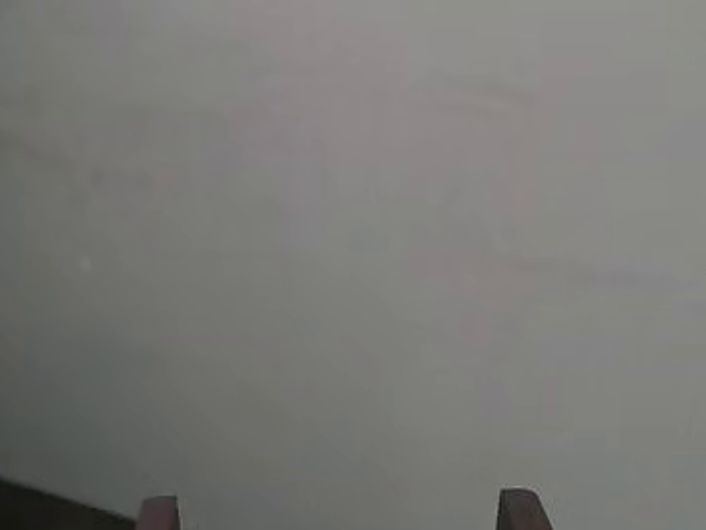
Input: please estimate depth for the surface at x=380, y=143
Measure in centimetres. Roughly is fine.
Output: 71 cm
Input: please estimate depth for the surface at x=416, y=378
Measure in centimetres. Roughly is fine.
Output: 78 cm
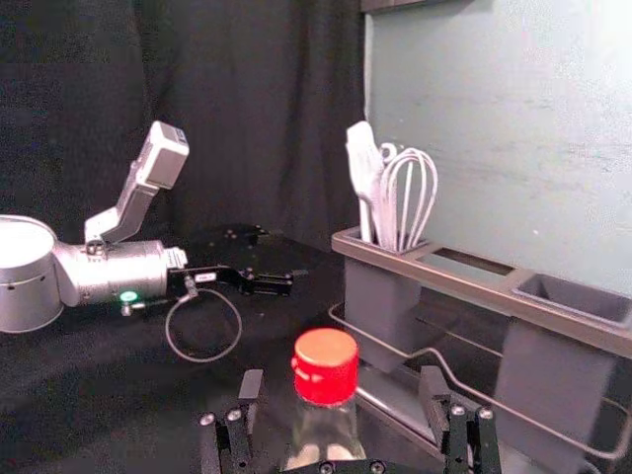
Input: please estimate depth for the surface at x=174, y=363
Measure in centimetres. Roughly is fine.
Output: 43 cm
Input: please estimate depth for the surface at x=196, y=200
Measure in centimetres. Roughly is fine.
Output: 86 cm
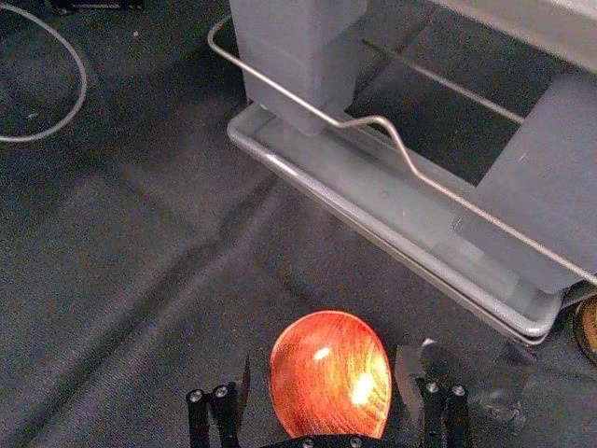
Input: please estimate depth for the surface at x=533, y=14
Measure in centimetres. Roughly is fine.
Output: 9 cm
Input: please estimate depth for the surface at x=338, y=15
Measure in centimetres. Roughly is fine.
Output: 16 cm
